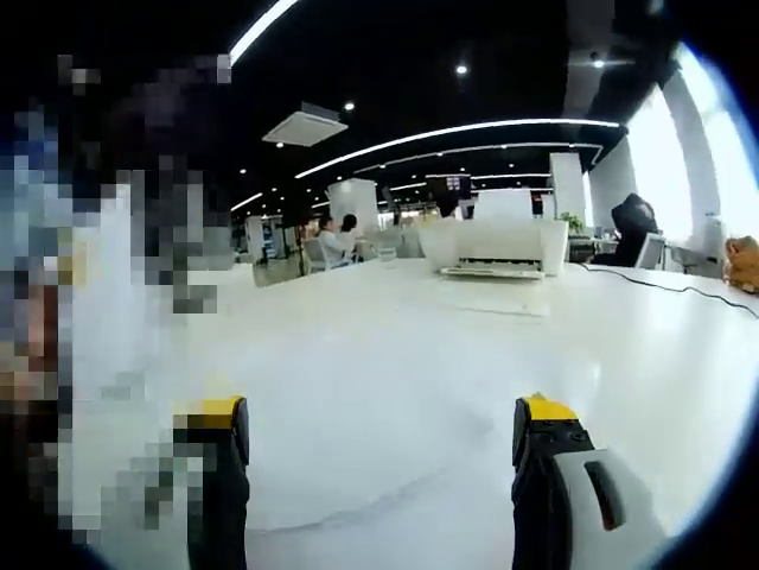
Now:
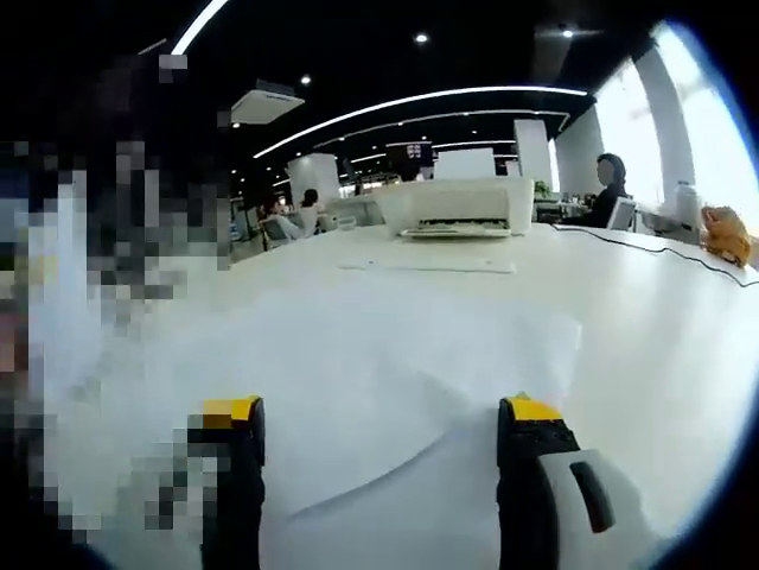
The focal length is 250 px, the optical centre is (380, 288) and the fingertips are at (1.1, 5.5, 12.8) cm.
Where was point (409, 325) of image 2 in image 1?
[443, 363]
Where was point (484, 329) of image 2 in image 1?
[511, 369]
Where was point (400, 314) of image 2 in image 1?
[435, 351]
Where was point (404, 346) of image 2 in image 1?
[436, 380]
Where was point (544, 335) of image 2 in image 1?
[569, 375]
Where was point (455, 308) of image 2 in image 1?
[487, 349]
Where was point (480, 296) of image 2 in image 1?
[511, 338]
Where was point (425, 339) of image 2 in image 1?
[456, 375]
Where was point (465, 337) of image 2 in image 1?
[493, 376]
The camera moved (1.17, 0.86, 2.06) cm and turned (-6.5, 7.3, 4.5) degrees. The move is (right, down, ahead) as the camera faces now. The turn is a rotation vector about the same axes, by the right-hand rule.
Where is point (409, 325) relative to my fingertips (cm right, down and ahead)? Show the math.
In image 1: (443, 363)
Lens distortion: small
Without the rotation = (443, 363) rotated by (6.5, -7.3, -4.5) degrees = (413, 328)
Disparity in x = 413 - 409 = 4 px, too small to triangulate
Depth by eye ≈ 21.5 cm
Right of the camera = (x - centre x) × depth / focal length = (409 - 380) × 21.5 / 250 = 2.5 cm
Down from the camera = (y - centre y) × depth / focal length = (325 - 288) × 21.5 / 250 = 3.2 cm
Offset = (right, down, depth) - fingertips = (2.5, 3.2, 21.5) - (1.1, 5.5, 12.8) = (1.4, -2.3, 8.7) cm
Between the fingers? no
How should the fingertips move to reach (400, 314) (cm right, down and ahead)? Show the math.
In image 1: (435, 351)
Lens distortion: small
Without the rotation = (435, 351) rotated by (6.5, -7.3, -4.5) degrees = (405, 318)
Disparity in x = 405 - 400 = 5 px, too small to triangulate
Depth by eye ≈ 24.1 cm
Right of the camera = (x - centre x) × depth / focal length = (400 - 380) × 24.1 / 250 = 1.9 cm
Down from the camera = (y - centre y) × depth / focal length = (314 - 288) × 24.1 / 250 = 2.5 cm
Offset = (right, down, depth) - fingertips = (1.9, 2.5, 24.1) - (1.1, 5.5, 12.8) = (0.8, -3.0, 11.3) cm
Between the fingers? no
